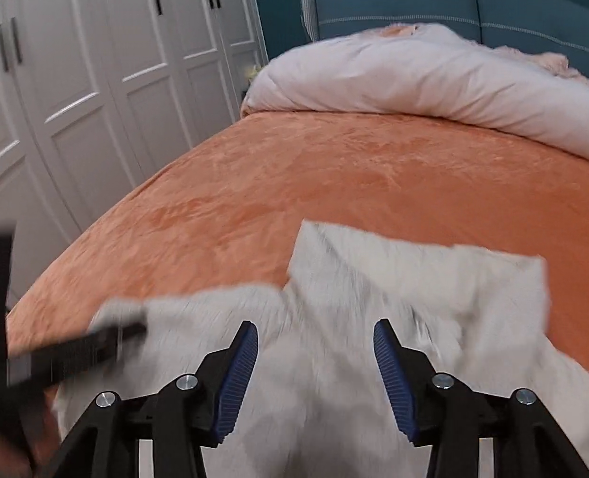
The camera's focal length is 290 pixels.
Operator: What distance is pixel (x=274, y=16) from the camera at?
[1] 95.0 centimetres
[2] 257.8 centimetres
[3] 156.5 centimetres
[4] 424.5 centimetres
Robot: 3
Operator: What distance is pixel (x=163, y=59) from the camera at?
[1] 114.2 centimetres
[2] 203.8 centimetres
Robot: 1
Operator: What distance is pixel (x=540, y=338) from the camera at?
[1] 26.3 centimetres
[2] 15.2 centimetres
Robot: 2
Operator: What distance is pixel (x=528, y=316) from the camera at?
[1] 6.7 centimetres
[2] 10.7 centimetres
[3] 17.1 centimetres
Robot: 3
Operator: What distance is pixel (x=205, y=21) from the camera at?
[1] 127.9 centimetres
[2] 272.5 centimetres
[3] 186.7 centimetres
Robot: 1
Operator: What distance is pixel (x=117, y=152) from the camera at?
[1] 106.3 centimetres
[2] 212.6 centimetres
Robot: 1
